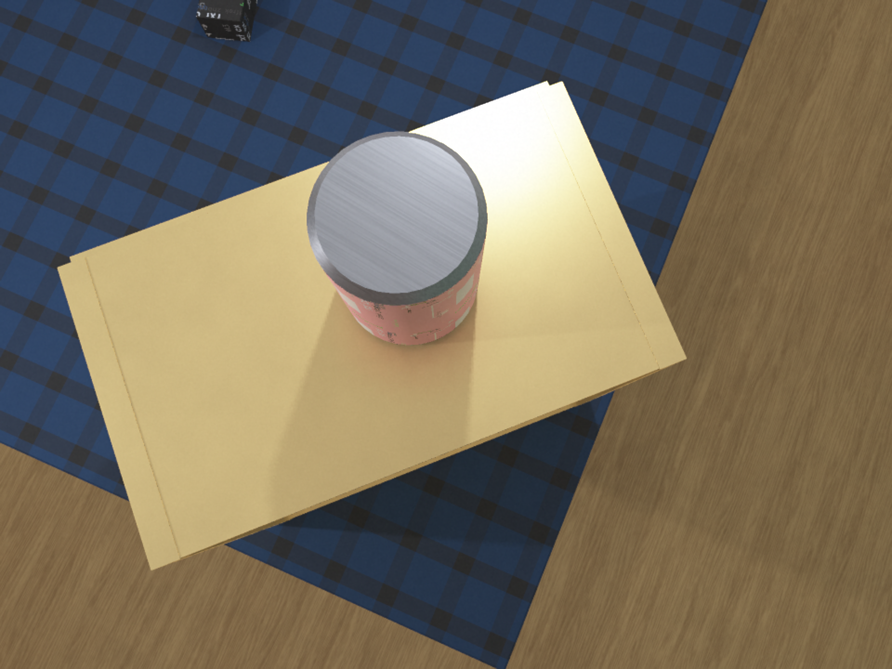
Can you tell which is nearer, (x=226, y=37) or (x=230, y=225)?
(x=230, y=225)

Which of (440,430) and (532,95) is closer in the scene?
(440,430)

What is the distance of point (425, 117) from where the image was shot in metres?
0.72

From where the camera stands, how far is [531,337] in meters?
0.40

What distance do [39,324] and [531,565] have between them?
49.9 centimetres

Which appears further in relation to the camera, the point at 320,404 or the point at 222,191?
the point at 222,191

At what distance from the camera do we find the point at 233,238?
41.1 centimetres

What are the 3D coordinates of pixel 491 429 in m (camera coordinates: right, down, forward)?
(0.024, 0.050, 0.392)

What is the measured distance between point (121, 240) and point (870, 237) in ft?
5.21

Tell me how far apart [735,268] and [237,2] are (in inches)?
46.79

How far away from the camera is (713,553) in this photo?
1.46m

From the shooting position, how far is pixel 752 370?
4.990 ft

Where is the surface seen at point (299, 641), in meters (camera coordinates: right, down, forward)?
(-0.283, 0.595, 1.435)

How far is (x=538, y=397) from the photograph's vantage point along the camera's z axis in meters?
0.40

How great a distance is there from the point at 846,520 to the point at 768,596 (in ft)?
0.71

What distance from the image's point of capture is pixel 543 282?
1.332ft

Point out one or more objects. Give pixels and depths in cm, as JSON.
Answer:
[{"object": "can", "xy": [400, 234], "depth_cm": 29.7}]

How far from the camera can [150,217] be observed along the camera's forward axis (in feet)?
2.31
